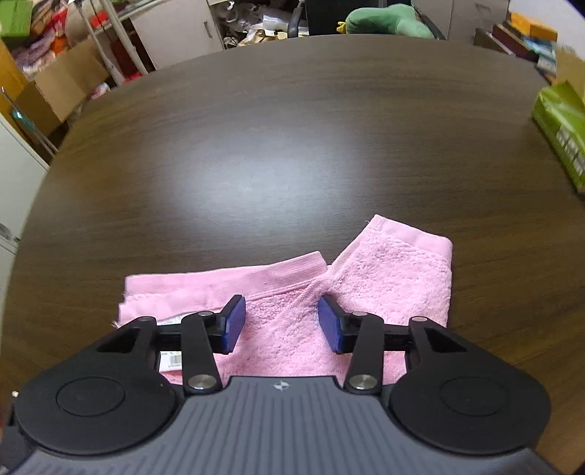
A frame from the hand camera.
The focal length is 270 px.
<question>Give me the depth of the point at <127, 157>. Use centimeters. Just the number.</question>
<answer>27.7</answer>
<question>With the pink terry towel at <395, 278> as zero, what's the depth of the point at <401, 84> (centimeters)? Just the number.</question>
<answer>10.2</answer>
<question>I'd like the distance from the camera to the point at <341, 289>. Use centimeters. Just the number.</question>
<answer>16.3</answer>
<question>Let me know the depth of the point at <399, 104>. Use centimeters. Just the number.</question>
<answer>24.7</answer>
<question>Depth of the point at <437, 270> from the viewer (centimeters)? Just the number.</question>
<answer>15.8</answer>
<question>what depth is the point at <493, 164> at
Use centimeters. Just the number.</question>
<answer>19.8</answer>
